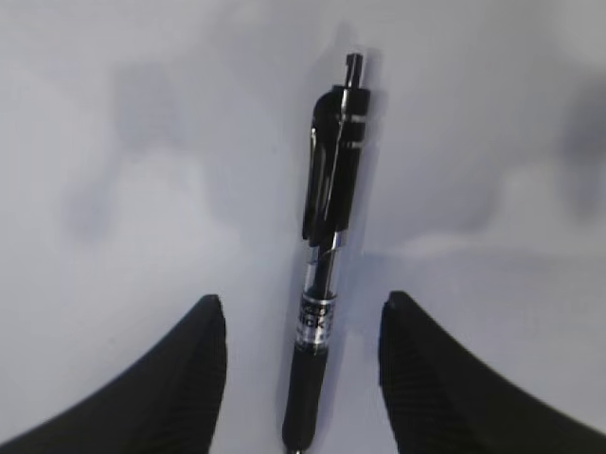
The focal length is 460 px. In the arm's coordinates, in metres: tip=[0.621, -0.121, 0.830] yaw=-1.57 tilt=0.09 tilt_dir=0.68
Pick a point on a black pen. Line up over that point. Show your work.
Black pen: at (327, 245)
Where the gripper would land: (303, 257)
Gap right in the picture ≈ 0.007 m
Gap up in the picture ≈ 0.006 m
Picture right, in the arm's axes = (cos(yaw), sin(yaw)) = (cos(-1.57), sin(-1.57)) = (0.001, -1.000)
Picture up, in the arm's axes = (-sin(yaw), cos(yaw)) = (1.000, 0.001)
Move = gap right × picture right + gap up × picture up = 0.007 × (0.001, -1.000) + 0.006 × (1.000, 0.001) = (0.006, -0.007) m
Target = tip + move = (0.621, -0.121) + (0.006, -0.007) = (0.627, -0.128) m
Distance to move = √(0.006² + (-0.007)²) = 0.009 m
Lined up before the move (within 0.02 m)? 0.009 < 0.02, so yes
